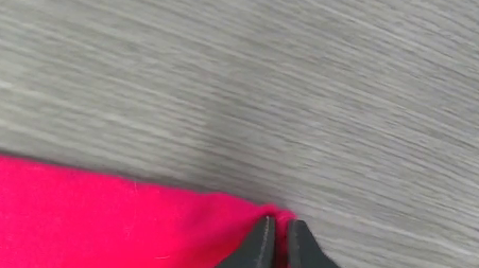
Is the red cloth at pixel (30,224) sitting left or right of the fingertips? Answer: From the hand's current position, the red cloth at pixel (30,224) is to the left.
